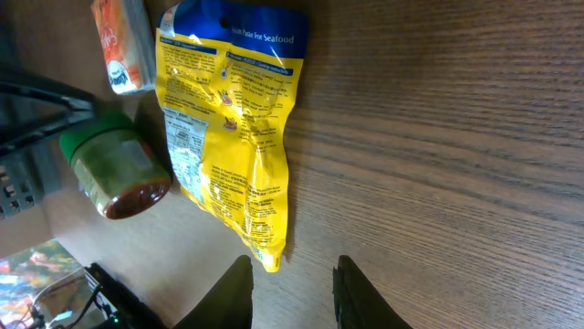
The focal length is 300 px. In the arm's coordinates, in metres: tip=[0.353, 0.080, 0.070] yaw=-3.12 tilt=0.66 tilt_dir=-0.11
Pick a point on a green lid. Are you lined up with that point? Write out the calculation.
Green lid: at (114, 122)
Spot straight below the gripper: (382, 189)
Offset right in the image ≈ -0.249 m
Offset up in the image ≈ 0.007 m
Image right, in the arm's axes = (cos(yaw), sin(yaw)) = (cos(-3.12), sin(-3.12)) = (-1.000, -0.022)
Image up, in the arm's axes = (-sin(yaw), cos(yaw)) = (0.022, -1.000)
Move = offset right · image right + offset up · image up = -0.249 · (-1.000, -0.022) + 0.007 · (0.022, -1.000) = (0.249, -0.002) m
Goal = tip + move = (0.353, 0.080) + (0.249, -0.002) = (0.602, 0.078) m
Length of the move = √(0.249² + (-0.002)²) = 0.249 m
Lined up (within 0.02 m)? 0.249 ≥ 0.02, so no
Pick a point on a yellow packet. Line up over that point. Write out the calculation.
Yellow packet: at (232, 45)
Spot straight below the gripper: (382, 189)
Offset right in the image ≈ -0.092 m
Offset up in the image ≈ 0.071 m
Image right, in the arm's axes = (cos(yaw), sin(yaw)) = (cos(-3.12), sin(-3.12)) = (-1.000, -0.022)
Image up, in the arm's axes = (-sin(yaw), cos(yaw)) = (0.022, -1.000)
Move = offset right · image right + offset up · image up = -0.092 · (-1.000, -0.022) + 0.071 · (0.022, -1.000) = (0.094, -0.069) m
Goal = tip + move = (0.353, 0.080) + (0.094, -0.069) = (0.447, 0.011) m
Length of the move = √(0.094² + (-0.069)²) = 0.117 m
Lined up to begin with (within 0.02 m)? 0.117 ≥ 0.02, so no
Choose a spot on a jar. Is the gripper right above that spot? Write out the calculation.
Jar: at (122, 175)
Spot straight below the gripper: (382, 189)
Offset right in the image ≈ -0.213 m
Offset up in the image ≈ -0.031 m (measured parallel to the ground, though from here the point appears above the landing spot)
Image right, in the arm's axes = (cos(yaw), sin(yaw)) = (cos(-3.12), sin(-3.12)) = (-1.000, -0.022)
Image up, in the arm's axes = (-sin(yaw), cos(yaw)) = (0.022, -1.000)
Move = offset right · image right + offset up · image up = -0.213 · (-1.000, -0.022) + (-0.031) · (0.022, -1.000) = (0.212, 0.036) m
Goal = tip + move = (0.353, 0.080) + (0.212, 0.036) = (0.565, 0.116) m
Length of the move = √(0.212² + 0.036²) = 0.215 m
Lined up (within 0.02 m)? 0.215 ≥ 0.02, so no
